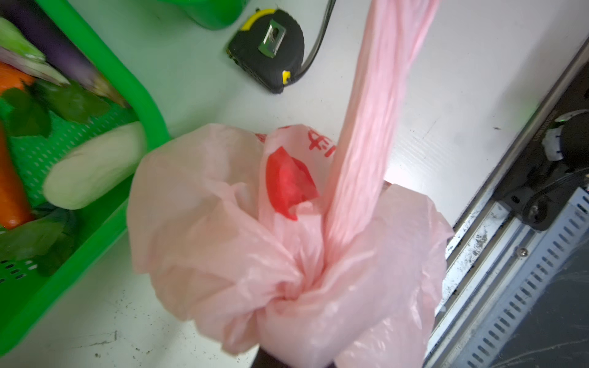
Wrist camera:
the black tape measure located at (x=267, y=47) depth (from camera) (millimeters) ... 213
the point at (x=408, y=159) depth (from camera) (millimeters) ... 252
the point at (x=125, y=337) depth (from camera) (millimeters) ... 254
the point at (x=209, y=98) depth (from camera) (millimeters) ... 245
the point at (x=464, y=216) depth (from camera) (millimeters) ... 255
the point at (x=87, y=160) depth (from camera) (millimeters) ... 195
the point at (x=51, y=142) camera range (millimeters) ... 242
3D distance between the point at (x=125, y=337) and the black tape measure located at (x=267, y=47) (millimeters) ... 362
